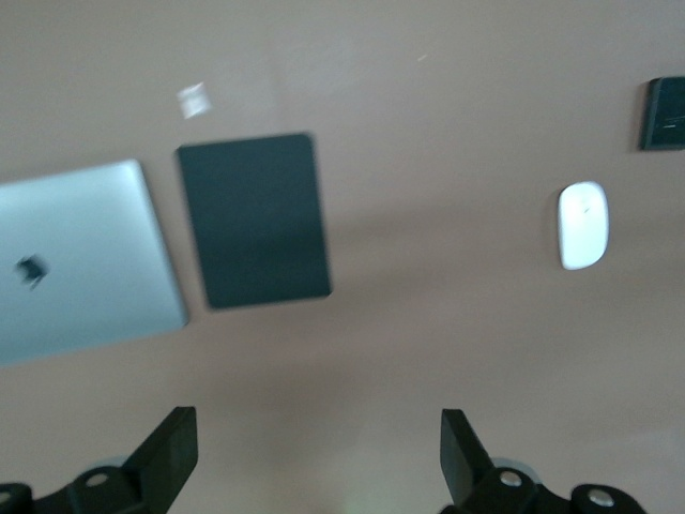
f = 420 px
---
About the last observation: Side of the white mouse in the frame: right.
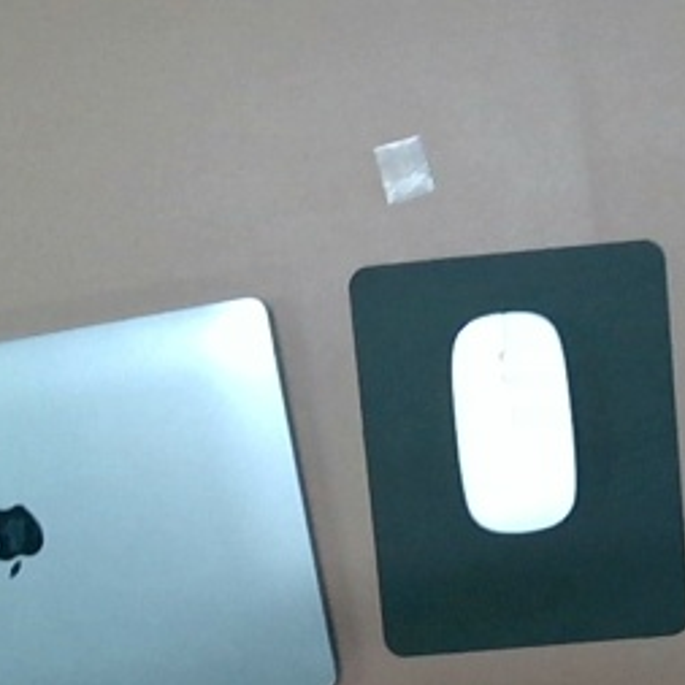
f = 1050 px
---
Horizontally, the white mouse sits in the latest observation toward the right.
